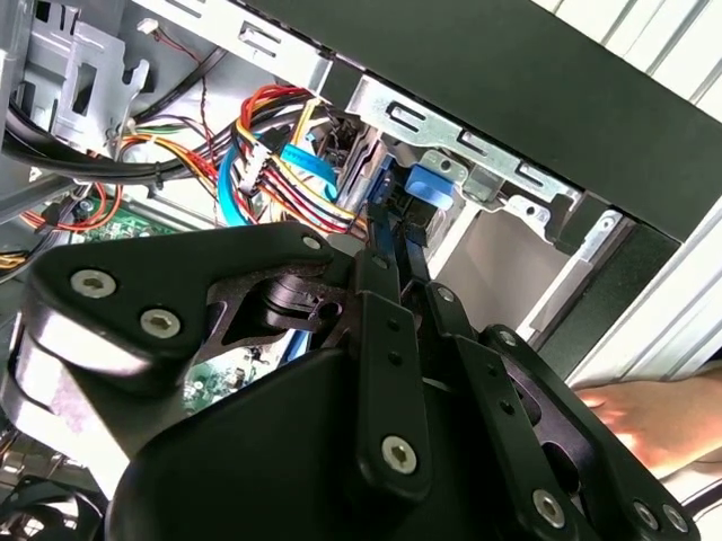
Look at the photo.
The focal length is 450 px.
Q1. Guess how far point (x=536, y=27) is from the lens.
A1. 12.6 cm

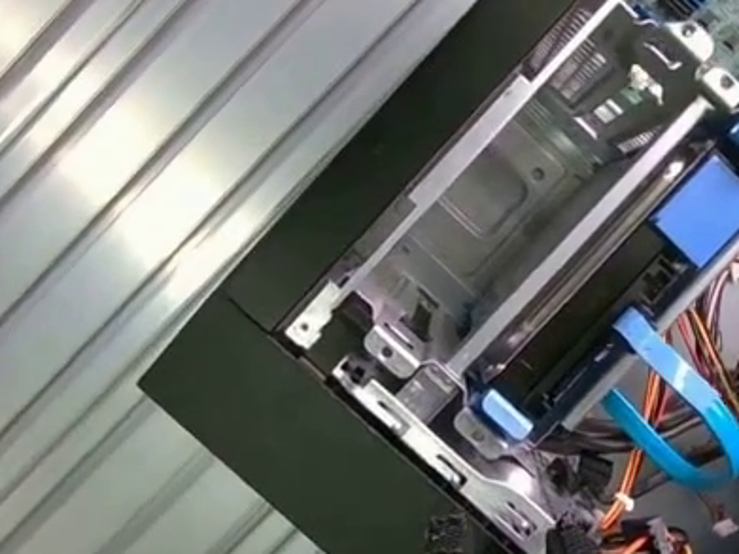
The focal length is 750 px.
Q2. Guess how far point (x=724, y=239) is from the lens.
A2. 21.3 cm

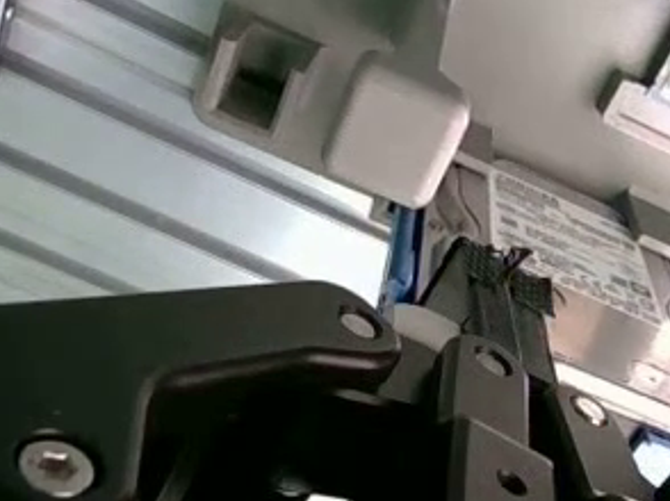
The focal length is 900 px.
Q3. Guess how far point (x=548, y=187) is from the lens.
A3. 33.9 cm

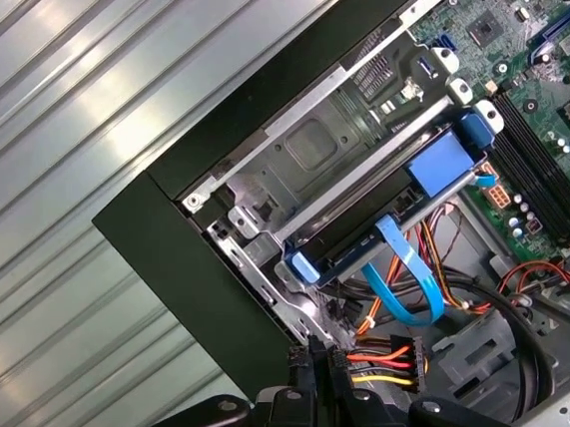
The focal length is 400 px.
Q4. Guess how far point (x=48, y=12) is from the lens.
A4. 35.0 cm

